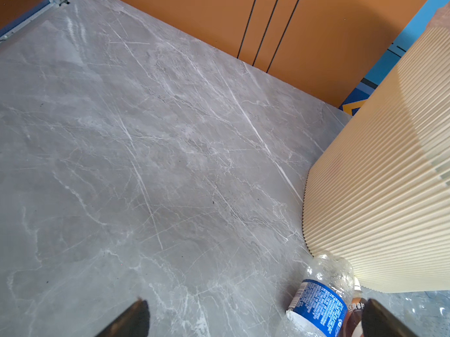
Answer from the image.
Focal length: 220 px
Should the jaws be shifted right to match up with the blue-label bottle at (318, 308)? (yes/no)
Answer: Yes
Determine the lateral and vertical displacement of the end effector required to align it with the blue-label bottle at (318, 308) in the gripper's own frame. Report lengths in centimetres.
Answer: Right 7 cm / down 13 cm
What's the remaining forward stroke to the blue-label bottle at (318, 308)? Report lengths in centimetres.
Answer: Approximately 10 cm
